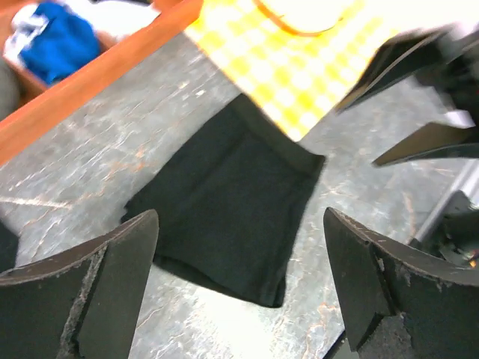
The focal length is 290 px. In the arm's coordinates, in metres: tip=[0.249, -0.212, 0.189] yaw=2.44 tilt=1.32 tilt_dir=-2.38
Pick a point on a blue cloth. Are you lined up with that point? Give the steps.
Blue cloth: at (67, 45)
Spot straight below the gripper: (176, 264)
Gap right in the picture ≈ -0.133 m
Gap up in the picture ≈ 0.195 m
Picture right, in the arm's axes = (cos(yaw), sin(yaw)) = (cos(2.44), sin(2.44)) = (-0.764, 0.645)
Picture up, in the arm's axes = (-sin(yaw), cos(yaw)) = (-0.645, -0.764)
Move = gap right * picture right + gap up * picture up = -0.133 * (-0.764, 0.645) + 0.195 * (-0.645, -0.764) = (-0.024, -0.235) m
New position = tip + move = (0.249, -0.212) + (-0.024, -0.235) = (0.225, -0.447) m
Length of the move = sqrt((-0.024)^2 + (-0.235)^2) = 0.236 m
Lined up (within 0.02 m)? 0.236 >= 0.02, so no
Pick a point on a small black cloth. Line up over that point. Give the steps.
Small black cloth: at (230, 194)
Spot straight below the gripper: (176, 264)
Gap right in the picture ≈ 0.057 m
Gap up in the picture ≈ 0.083 m
Picture right, in the arm's axes = (cos(yaw), sin(yaw)) = (cos(2.44), sin(2.44)) = (-0.764, 0.645)
Picture up, in the arm's axes = (-sin(yaw), cos(yaw)) = (-0.645, -0.764)
Move = gap right * picture right + gap up * picture up = 0.057 * (-0.764, 0.645) + 0.083 * (-0.645, -0.764) = (-0.097, -0.027) m
New position = tip + move = (0.249, -0.212) + (-0.097, -0.027) = (0.152, -0.239) m
Length of the move = sqrt((-0.097)^2 + (-0.027)^2) = 0.101 m
Lined up already (within 0.02 m)? 0.101 >= 0.02, so no
